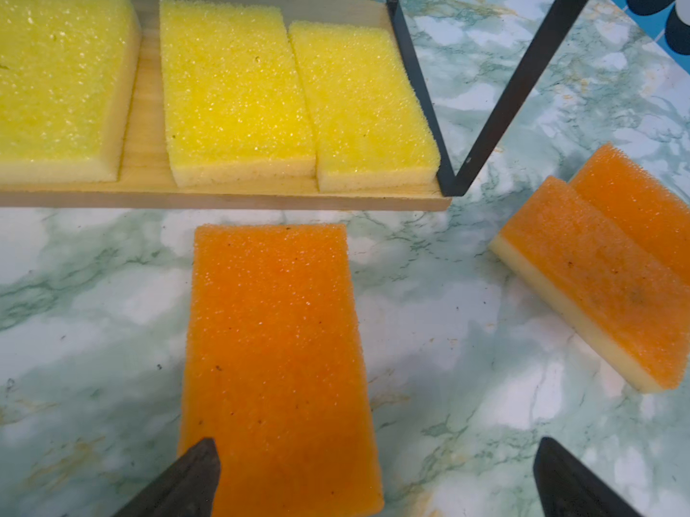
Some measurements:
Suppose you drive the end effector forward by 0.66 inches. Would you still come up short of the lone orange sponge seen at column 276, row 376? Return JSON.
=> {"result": true}
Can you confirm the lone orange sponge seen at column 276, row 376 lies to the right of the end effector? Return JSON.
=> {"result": false}
